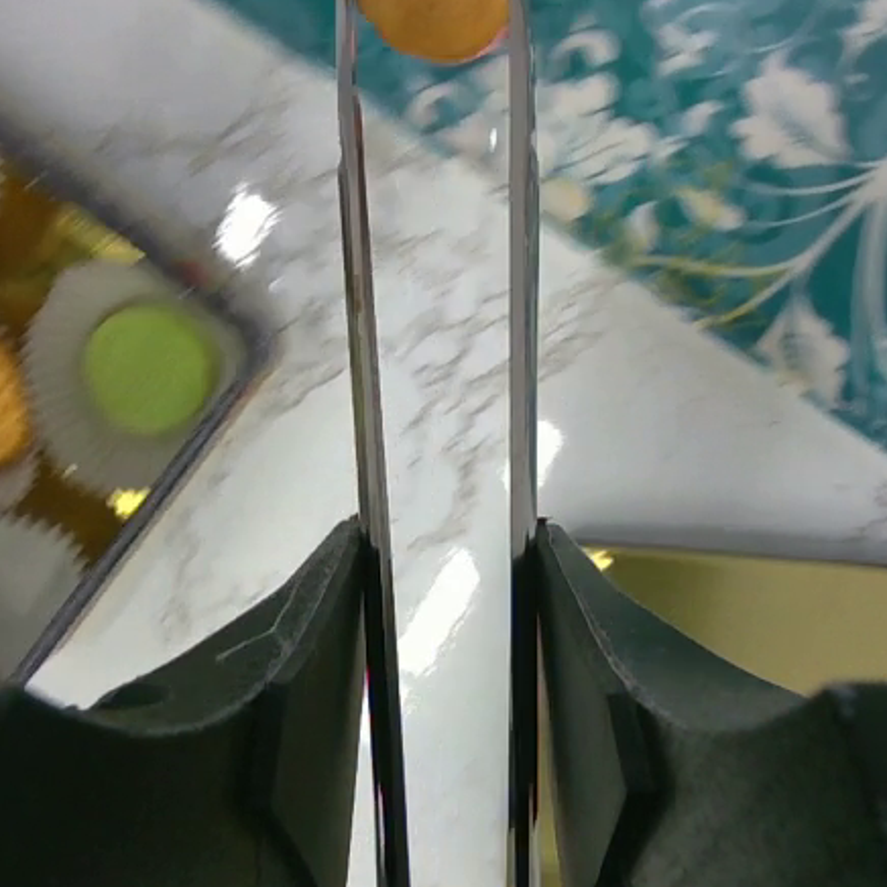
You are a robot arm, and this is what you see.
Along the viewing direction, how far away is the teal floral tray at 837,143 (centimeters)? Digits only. 27.6
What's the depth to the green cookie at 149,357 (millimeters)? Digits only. 276
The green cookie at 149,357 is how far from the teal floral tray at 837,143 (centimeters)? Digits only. 25.1
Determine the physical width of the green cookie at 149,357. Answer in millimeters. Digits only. 45
